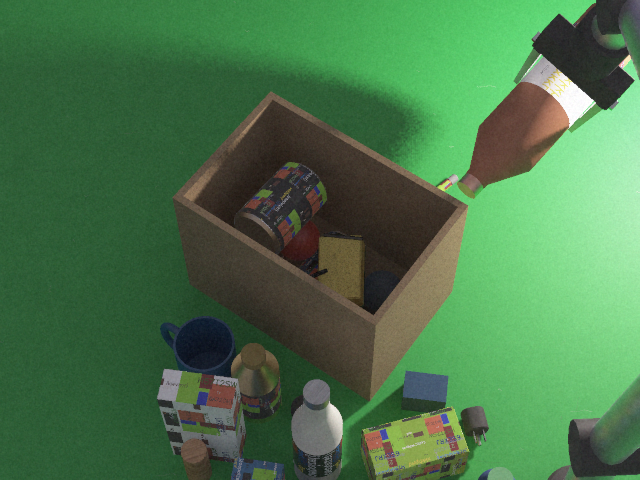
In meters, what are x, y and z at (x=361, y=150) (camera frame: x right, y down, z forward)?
(0.052, -0.112, 1.496)

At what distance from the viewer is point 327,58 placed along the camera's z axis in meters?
1.85

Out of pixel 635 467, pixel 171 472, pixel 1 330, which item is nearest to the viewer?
pixel 635 467

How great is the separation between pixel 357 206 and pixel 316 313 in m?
0.21

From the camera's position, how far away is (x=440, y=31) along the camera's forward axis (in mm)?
1879

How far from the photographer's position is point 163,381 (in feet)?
4.53

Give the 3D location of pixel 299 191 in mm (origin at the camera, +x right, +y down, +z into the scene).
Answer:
(-26, -61, 1518)

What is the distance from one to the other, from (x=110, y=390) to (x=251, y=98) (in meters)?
0.51

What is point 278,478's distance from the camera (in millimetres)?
1429

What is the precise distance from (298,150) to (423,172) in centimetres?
23.4

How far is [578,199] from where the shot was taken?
1.72 m

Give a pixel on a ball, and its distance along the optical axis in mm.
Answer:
(379,288), 1580 mm

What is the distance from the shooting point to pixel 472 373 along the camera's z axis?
62.20 inches

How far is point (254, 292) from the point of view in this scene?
5.003ft

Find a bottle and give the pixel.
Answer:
[258, 383]

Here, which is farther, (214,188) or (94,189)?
(94,189)

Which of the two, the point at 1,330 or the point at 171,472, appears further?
the point at 1,330

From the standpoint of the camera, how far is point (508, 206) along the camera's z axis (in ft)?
5.62

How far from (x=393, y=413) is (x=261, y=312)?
0.707 feet
